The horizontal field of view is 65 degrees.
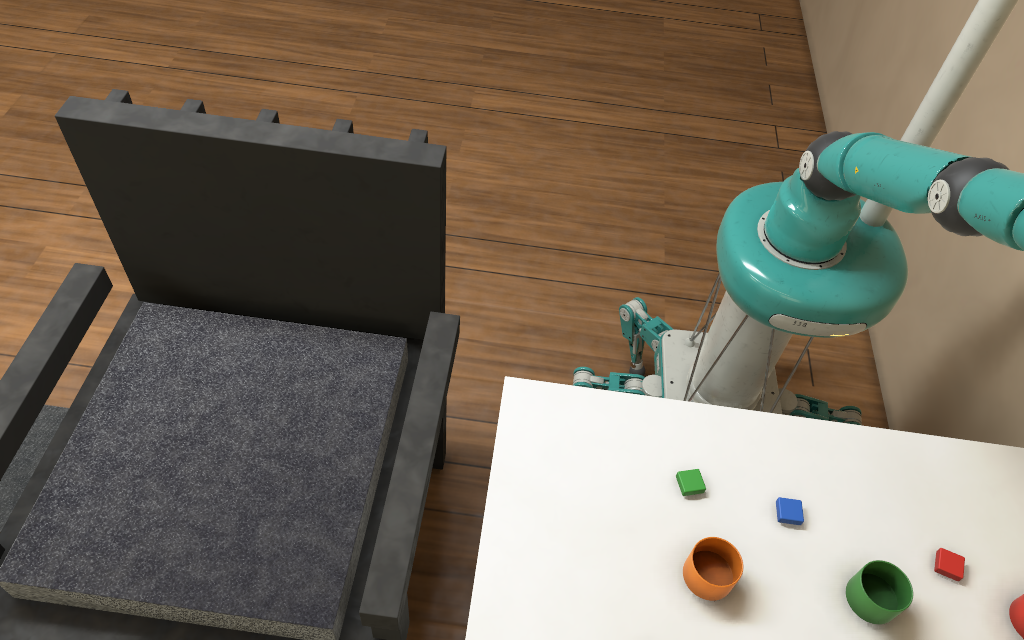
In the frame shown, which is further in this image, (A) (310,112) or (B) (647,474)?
(A) (310,112)

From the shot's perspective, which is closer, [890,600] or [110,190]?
[890,600]

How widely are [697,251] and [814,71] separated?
4.249 ft

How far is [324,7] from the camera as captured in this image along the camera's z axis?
348.2 cm

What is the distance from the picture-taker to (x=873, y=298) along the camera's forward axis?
149.1 cm

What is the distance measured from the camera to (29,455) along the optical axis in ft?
6.70

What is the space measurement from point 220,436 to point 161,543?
0.22 m

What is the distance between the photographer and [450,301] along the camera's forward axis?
249.3 centimetres

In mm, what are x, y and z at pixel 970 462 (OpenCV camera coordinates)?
(700, 217, 1221)

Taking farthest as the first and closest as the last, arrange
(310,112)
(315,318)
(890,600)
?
(310,112) > (315,318) > (890,600)

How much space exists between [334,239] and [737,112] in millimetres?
2191

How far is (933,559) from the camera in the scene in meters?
1.12

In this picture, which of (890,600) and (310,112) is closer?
(890,600)

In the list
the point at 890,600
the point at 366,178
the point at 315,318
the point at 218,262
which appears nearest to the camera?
the point at 890,600

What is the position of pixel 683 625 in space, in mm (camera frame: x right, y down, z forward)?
(222, 395, 1035)

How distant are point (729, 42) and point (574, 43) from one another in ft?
2.29

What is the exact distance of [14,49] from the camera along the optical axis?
3138 mm

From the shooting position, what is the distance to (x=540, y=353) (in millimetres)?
2391

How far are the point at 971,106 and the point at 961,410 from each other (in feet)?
2.63

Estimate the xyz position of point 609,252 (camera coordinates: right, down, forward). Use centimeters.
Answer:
(32.6, -22.6, 267.5)

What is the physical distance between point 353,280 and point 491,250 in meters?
1.05

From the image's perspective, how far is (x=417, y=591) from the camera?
6.298ft

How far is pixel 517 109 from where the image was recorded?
10.258 ft
